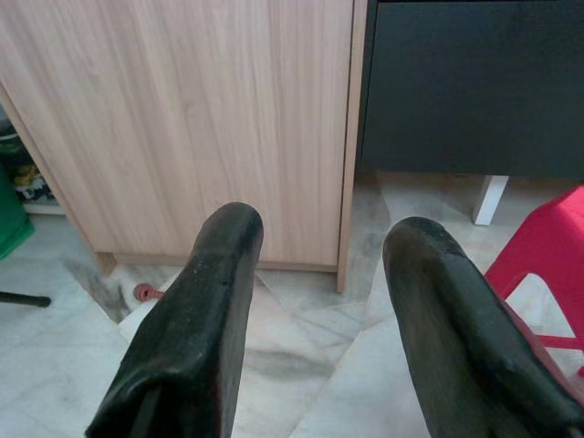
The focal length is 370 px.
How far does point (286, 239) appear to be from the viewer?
728 mm

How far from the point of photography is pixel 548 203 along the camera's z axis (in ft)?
1.198

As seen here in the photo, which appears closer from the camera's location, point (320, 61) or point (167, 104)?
point (320, 61)

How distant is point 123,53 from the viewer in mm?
521

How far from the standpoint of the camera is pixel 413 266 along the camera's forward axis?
0.085m

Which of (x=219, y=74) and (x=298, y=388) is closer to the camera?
(x=219, y=74)

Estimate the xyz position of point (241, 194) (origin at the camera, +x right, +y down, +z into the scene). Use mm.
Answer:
(-92, -44, 663)

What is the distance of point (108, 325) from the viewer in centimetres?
76.9

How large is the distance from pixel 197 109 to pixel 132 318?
474mm

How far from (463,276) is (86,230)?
0.842 metres

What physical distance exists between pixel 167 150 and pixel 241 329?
593mm

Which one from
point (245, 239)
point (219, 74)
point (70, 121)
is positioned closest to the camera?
point (245, 239)

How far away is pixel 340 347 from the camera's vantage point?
0.723m

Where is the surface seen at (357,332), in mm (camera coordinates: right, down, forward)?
(129, 228, 747)

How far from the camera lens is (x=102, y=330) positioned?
2.495 ft

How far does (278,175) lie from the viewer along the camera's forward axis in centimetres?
62.7

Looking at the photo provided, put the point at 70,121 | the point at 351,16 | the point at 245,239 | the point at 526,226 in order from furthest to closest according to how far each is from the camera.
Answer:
the point at 70,121
the point at 351,16
the point at 526,226
the point at 245,239

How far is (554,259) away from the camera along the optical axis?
0.338 meters

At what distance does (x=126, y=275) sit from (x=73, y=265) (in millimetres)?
144

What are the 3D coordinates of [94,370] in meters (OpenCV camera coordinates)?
(-0.374, 0.286, 0.696)

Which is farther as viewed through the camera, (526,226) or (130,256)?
(130,256)

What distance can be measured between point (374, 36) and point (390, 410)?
24.96 inches

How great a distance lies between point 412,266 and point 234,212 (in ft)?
0.155
